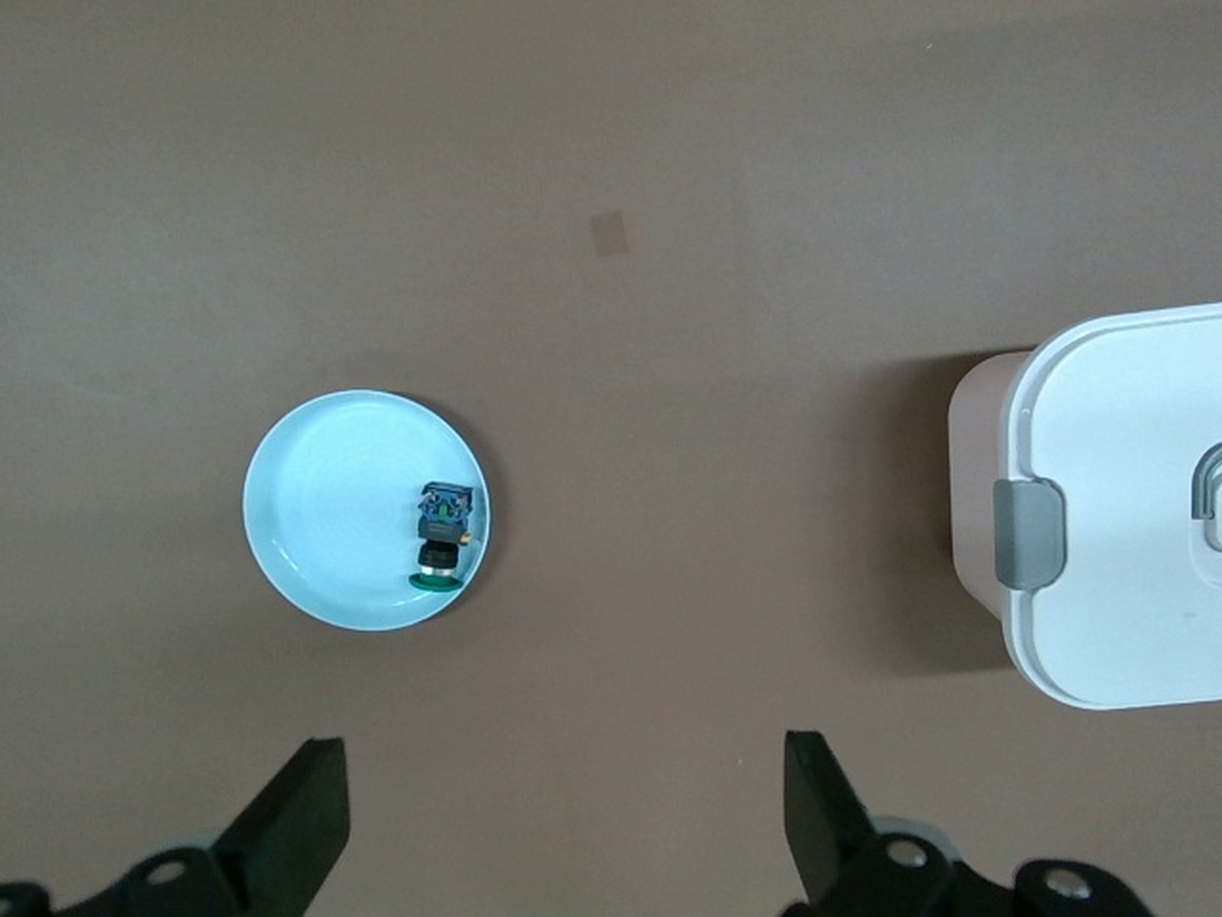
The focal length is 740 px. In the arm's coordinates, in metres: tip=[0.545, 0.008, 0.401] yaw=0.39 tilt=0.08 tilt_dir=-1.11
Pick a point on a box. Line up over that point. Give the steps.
Box: at (1125, 514)
Going straight down, the gripper lands at: (600, 458)
Error right in the picture ≈ 0.310 m
Error up in the picture ≈ -0.017 m
Picture right, in the arm's axes = (cos(yaw), sin(yaw)) = (cos(0.39), sin(0.39)) = (0.925, 0.380)
Picture up, in the arm's axes = (-sin(yaw), cos(yaw)) = (-0.380, 0.925)
Move = error right * picture right + error up * picture up = 0.310 * (0.925, 0.380) + (-0.017) * (-0.380, 0.925) = (0.293, 0.102) m
New position = tip + move = (0.545, 0.008) + (0.293, 0.102) = (0.838, 0.110) m
Distance to move = sqrt(0.293^2 + 0.102^2) = 0.310 m
Lined up already (within 0.02 m)? 0.310 >= 0.02, so no
